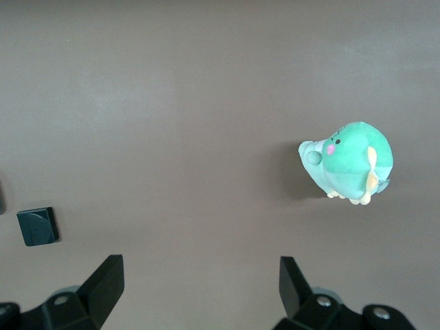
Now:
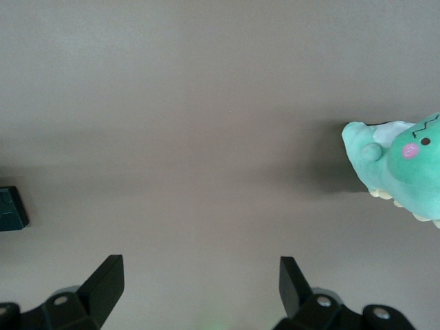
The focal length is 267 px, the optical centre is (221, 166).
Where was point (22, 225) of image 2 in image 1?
[53, 239]
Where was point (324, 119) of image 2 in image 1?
[284, 141]
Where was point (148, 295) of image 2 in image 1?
[154, 304]
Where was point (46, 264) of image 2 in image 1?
[69, 276]
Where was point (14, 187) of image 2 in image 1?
[51, 207]
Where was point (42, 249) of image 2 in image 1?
[67, 262]
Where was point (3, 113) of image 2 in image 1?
[50, 150]
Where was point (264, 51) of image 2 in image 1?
[233, 96]
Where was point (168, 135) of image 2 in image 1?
[168, 160]
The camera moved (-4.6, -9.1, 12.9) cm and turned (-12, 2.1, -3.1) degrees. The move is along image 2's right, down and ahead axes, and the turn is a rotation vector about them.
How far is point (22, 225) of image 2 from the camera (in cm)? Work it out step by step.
Same point in image 1: (53, 239)
Lens distortion: small
With the camera's turn undone = (53, 239) rotated by (12, -2.1, 3.1) degrees = (42, 173)
Shift in y = 173 - 225 = -52 px
Pixels from centre = 173 - 166 = 7 px
Depth = (focal length * move down - pixels from centre * move ahead) / shift = (267 * (-9.1) - 7 * 12.9) / (-52) = (-2429.7 - 90.3) / (-52) = -2520 / (-52) = 48.5 cm
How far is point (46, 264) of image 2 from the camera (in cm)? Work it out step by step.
Same point in image 1: (69, 276)
Lens distortion: small
With the camera's turn undone = (69, 276) rotated by (12, -2.1, 3.1) degrees = (61, 208)
Shift in y = 208 - 264 = -56 px
Pixels from centre = 208 - 166 = 42 px
Depth = (focal length * move down - pixels from centre * move ahead) / shift = (267 * (-9.1) - 42 * 12.9) / (-56) = (-2429.7 - 541.8) / (-56) = -2971.5 / (-56) = 53.1 cm
